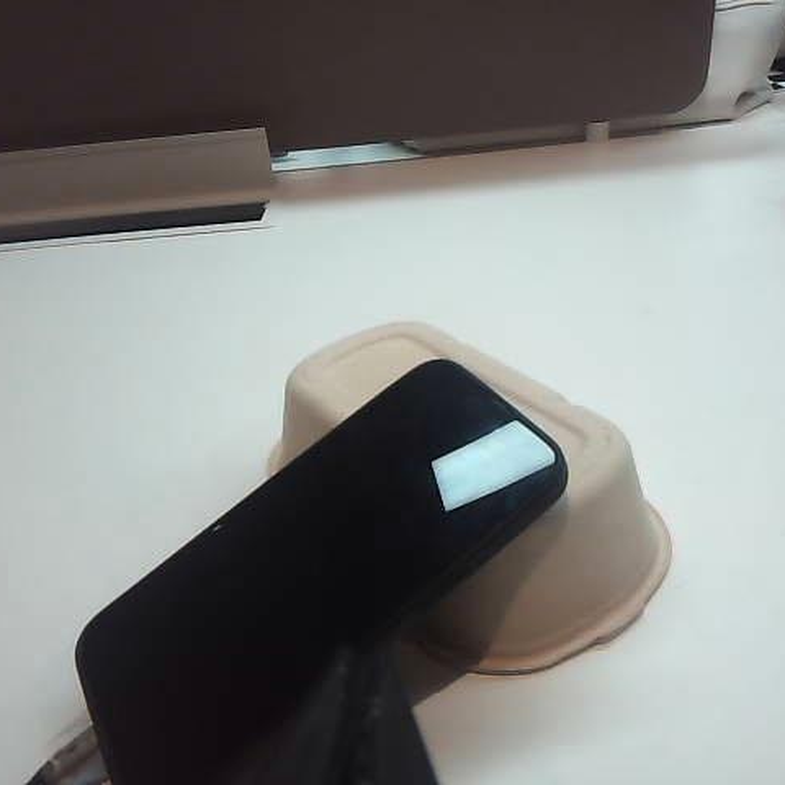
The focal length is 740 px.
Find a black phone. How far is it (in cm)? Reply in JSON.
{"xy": [203, 666], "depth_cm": 22.2}
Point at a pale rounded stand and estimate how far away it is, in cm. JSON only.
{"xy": [578, 576], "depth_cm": 25.1}
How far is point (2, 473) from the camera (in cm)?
37.1
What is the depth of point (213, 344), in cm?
46.7
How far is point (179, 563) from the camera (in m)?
0.250
